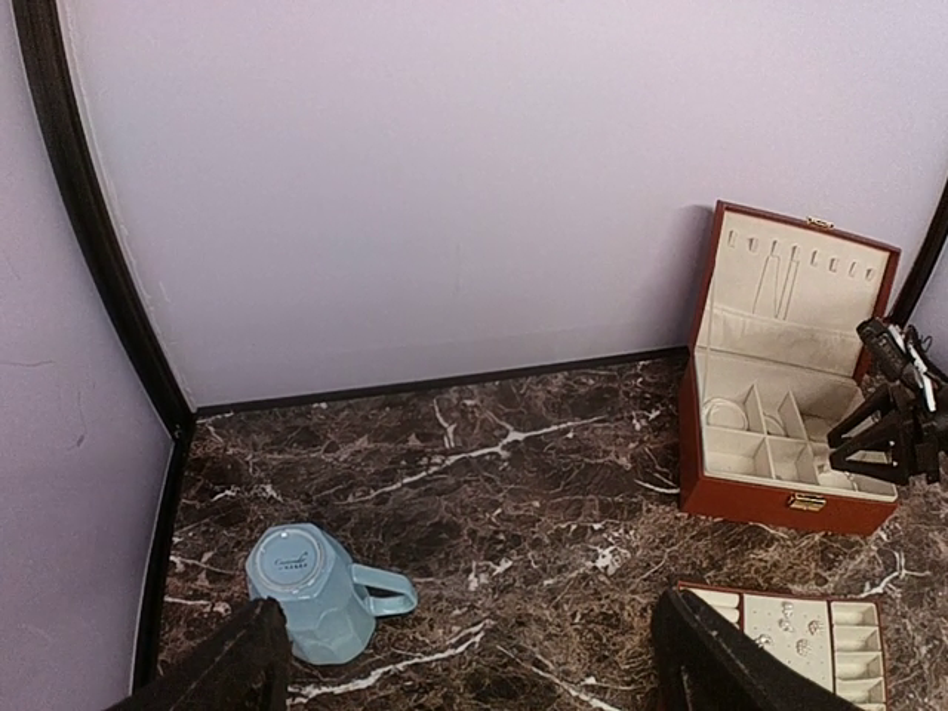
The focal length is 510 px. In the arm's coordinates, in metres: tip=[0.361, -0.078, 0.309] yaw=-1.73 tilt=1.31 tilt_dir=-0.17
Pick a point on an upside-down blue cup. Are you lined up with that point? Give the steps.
Upside-down blue cup: at (308, 588)
Where the gripper would land, going straight down: below the picture
Error right in the picture ≈ -0.098 m
Error up in the picture ≈ 0.094 m
Picture right, in the arm's axes = (cos(yaw), sin(yaw)) = (cos(-1.73), sin(-1.73)) = (-0.159, -0.987)
Picture up, in the arm's axes = (-sin(yaw), cos(yaw)) = (0.987, -0.159)
Move = error right * picture right + error up * picture up = -0.098 * (-0.159, -0.987) + 0.094 * (0.987, -0.159) = (0.108, 0.082) m
Goal = tip + move = (0.361, -0.078) + (0.108, 0.082) = (0.469, 0.004) m
Distance to move = sqrt(0.108^2 + 0.082^2) = 0.136 m
Lined up (within 0.02 m)? 0.136 >= 0.02, so no
